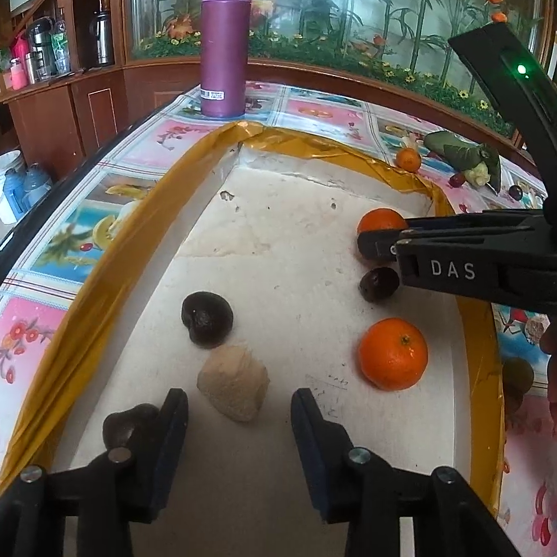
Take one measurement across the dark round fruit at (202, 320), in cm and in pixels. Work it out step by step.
Physical span ≈ 2.3 cm
Edges: (187, 328), (230, 307)
Span in pixels = sqrt((230 - 187)^2 + (328 - 307)^2) = 48 px
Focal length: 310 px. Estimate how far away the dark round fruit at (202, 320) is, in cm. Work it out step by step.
Distance = focal length * physical span / span in pixels = 310 * 2.3 / 48 = 14.9 cm
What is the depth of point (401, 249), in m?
0.100
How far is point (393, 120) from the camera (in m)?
0.376
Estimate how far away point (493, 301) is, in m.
0.073
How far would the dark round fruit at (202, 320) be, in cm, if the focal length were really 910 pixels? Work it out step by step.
Distance = focal length * physical span / span in pixels = 910 * 2.3 / 48 = 43.6 cm
